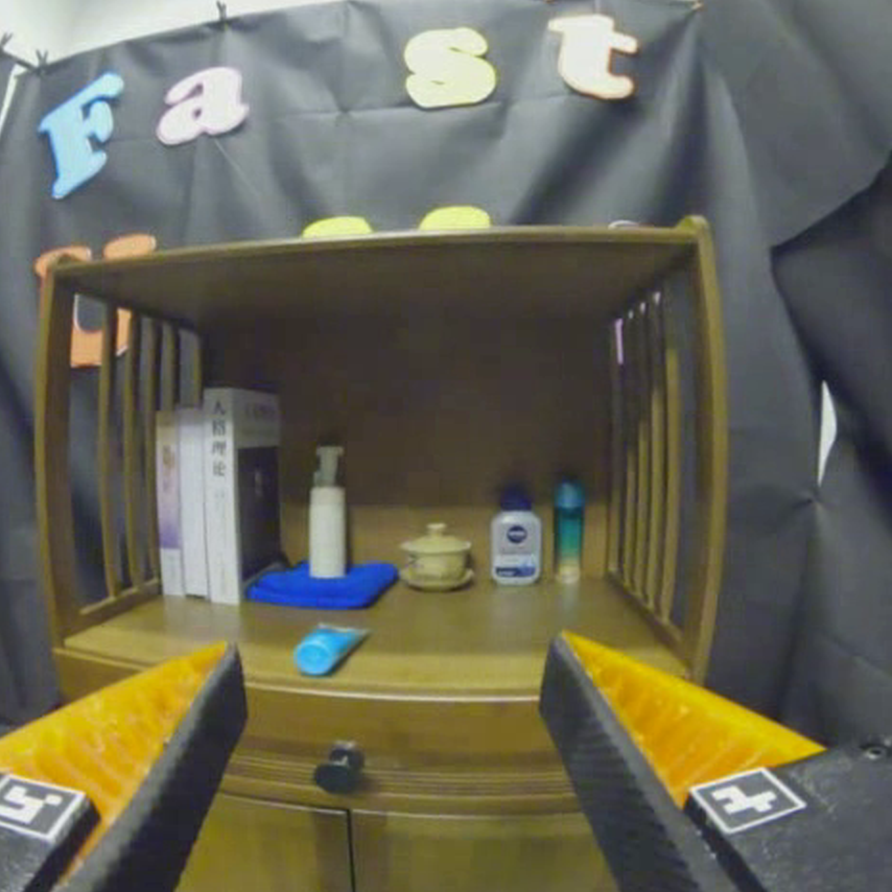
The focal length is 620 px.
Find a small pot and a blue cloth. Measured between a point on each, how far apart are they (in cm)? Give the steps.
Small pot: pixel (432, 555), depth ~ 68.6 cm
Blue cloth: pixel (288, 589), depth ~ 64.3 cm
Gap in the image plane ~ 16.3 cm
Depth gap = 68.6 - 64.3 = 4.3 cm
Total distance = sqrt(gap in the image plane**2 + depth gap**2) = sqrt(16.3**2 + 4.3**2) = 16.9 cm
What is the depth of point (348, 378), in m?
0.802
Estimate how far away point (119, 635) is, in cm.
49.9
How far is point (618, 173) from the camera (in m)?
1.122
